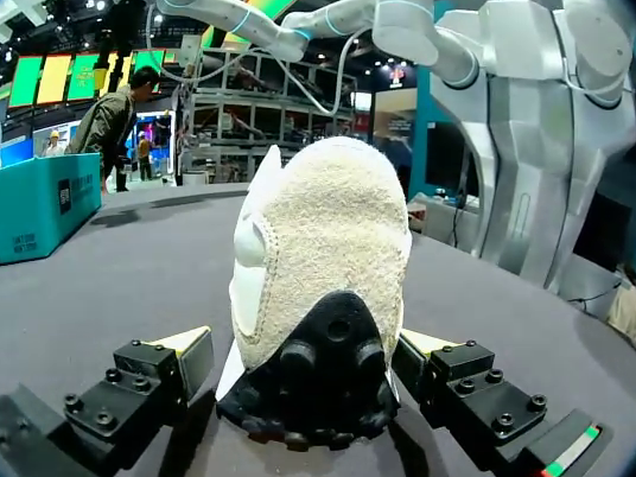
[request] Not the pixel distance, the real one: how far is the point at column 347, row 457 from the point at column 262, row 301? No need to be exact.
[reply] The distance separating the point at column 347, row 457 and the point at column 262, row 301 is roughly 3 inches.
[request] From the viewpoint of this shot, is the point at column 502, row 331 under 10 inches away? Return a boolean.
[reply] True
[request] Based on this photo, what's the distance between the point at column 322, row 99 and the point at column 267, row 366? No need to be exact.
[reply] Straight-line distance, the point at column 322, row 99 to the point at column 267, row 366: 111 inches.
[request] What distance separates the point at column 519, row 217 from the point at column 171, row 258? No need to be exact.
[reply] The Euclidean distance from the point at column 519, row 217 to the point at column 171, row 258 measures 28 inches.
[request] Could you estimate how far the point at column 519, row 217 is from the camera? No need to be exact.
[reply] Relative to the camera, the point at column 519, row 217 sits at a depth of 19 inches.
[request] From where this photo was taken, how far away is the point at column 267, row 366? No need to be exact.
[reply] From the look of it, the point at column 267, row 366 is 3 inches from the camera.
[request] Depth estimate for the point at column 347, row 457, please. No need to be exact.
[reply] Looking through the camera, the point at column 347, row 457 is about 3 inches away.
